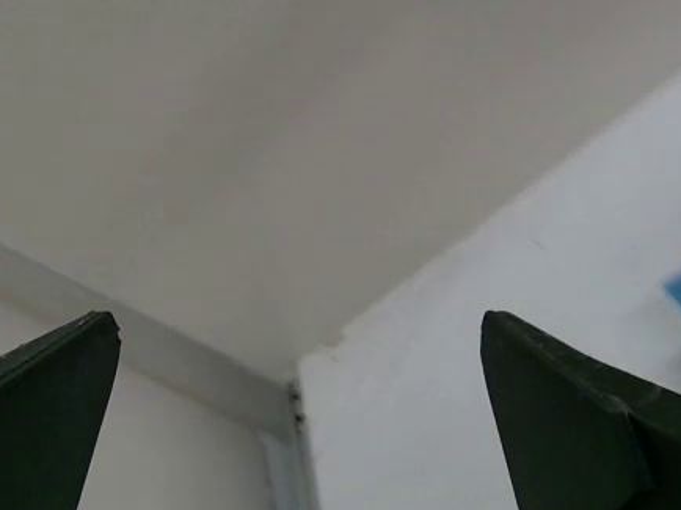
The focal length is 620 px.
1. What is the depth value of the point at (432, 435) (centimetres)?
Approx. 52.2 centimetres.
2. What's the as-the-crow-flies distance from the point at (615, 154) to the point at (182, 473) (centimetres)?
Approx. 50.6 centimetres.
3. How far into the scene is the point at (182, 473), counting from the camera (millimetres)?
Approx. 604 millimetres.
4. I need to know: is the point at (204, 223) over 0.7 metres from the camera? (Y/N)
N.
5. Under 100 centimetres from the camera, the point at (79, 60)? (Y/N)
Y.
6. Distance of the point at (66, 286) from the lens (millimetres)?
Approx. 574 millimetres.
